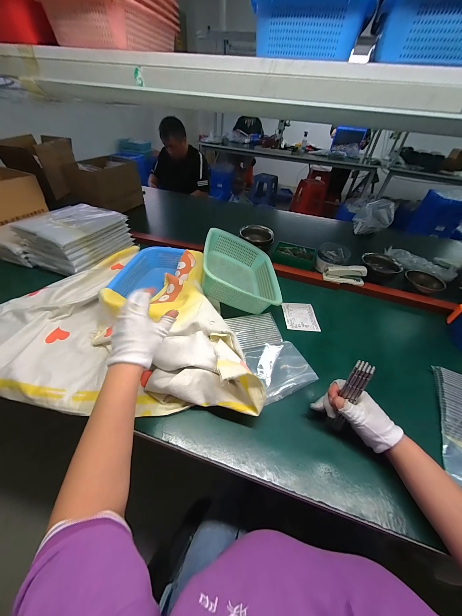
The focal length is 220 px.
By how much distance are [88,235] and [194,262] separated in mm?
313

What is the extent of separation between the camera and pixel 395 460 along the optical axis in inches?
13.23

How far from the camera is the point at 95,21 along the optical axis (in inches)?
16.79

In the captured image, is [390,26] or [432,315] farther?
[432,315]

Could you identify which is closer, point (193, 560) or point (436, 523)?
point (436, 523)

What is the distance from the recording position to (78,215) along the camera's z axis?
69.7 centimetres

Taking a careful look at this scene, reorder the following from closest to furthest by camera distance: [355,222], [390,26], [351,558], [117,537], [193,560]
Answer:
[117,537] < [351,558] < [390,26] < [193,560] < [355,222]

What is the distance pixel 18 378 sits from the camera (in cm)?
41.5

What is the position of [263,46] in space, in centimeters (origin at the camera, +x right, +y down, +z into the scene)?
(5.8, -45.9, 38.4)

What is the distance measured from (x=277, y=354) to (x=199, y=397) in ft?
0.604

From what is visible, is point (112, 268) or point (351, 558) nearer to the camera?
point (351, 558)

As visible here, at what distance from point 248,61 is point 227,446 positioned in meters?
0.672

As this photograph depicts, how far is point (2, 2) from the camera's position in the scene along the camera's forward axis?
440 millimetres

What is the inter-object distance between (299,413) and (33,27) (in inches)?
38.27

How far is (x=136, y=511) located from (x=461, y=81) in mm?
989

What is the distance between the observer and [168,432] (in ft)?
1.252

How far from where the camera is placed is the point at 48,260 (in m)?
0.637

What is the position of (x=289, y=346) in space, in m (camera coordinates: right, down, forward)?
(0.130, 0.086, 0.484)

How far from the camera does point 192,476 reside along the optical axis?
0.559 metres

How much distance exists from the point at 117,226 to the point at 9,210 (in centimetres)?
38.3

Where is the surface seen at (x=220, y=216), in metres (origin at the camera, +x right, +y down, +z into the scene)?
(-0.115, -1.025, 2.438)

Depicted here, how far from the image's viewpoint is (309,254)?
2.502 feet

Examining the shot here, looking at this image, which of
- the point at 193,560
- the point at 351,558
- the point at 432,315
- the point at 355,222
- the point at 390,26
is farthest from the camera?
the point at 355,222
